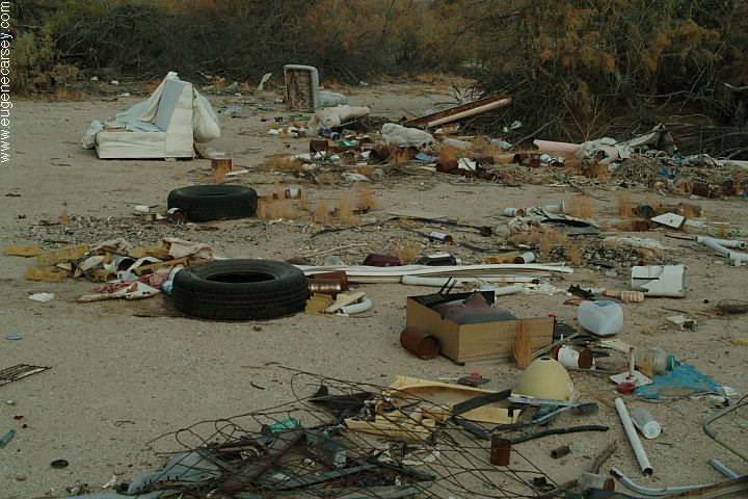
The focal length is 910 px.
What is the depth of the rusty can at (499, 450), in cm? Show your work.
Endpoints: (500, 435), (500, 466)
Actual size ≈ 14.0 cm
Apparent size = 466 - 435 = 31 px
Depth = focal length · actual size / apparent size = 910 · 14.0 / 31 = 411.0 cm
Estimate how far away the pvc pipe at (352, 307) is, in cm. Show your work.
Endpoints: (338, 314), (370, 300)
Actual size ≈ 25.7 cm
Apparent size = √((370 - 338)² + (314 - 300)²) = 35 px
Depth = focal length · actual size / apparent size = 910 · 25.7 / 35 = 668.2 cm
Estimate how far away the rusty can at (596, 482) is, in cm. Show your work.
Endpoints: (576, 480), (615, 482)
Actual size ≈ 16.8 cm
Apparent size = √((615 - 576)² + (482 - 480)²) = 39 px
Depth = focal length · actual size / apparent size = 910 · 16.8 / 39 = 392.0 cm
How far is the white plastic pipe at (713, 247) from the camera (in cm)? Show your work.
Endpoints: (697, 237), (729, 255)
Actual size ≈ 35.8 cm
Apparent size = √((729 - 697)² + (255 - 237)²) = 37 px
Depth = focal length · actual size / apparent size = 910 · 35.8 / 37 = 880.5 cm
